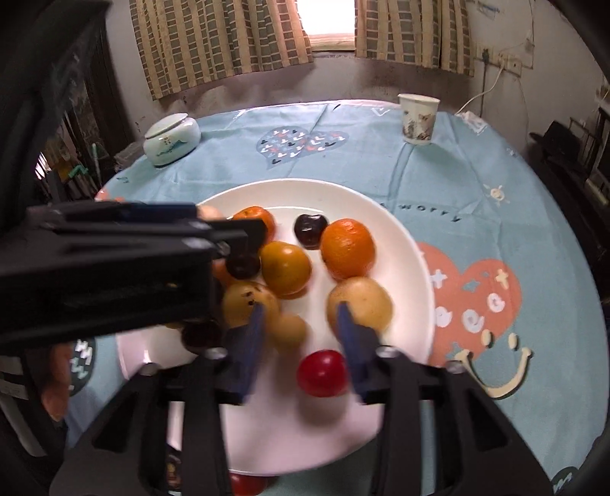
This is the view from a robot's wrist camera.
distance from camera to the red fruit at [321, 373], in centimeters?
~11.9 centimeters

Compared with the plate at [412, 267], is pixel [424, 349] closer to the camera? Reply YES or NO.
YES

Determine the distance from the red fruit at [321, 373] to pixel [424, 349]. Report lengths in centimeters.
~6.3 centimeters

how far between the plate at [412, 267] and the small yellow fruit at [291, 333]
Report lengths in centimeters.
~9.8 centimeters

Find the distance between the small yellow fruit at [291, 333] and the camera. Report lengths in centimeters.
~14.2 centimeters

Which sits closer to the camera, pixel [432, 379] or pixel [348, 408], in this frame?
pixel [432, 379]

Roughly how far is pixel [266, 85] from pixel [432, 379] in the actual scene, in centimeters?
~117.7 centimeters

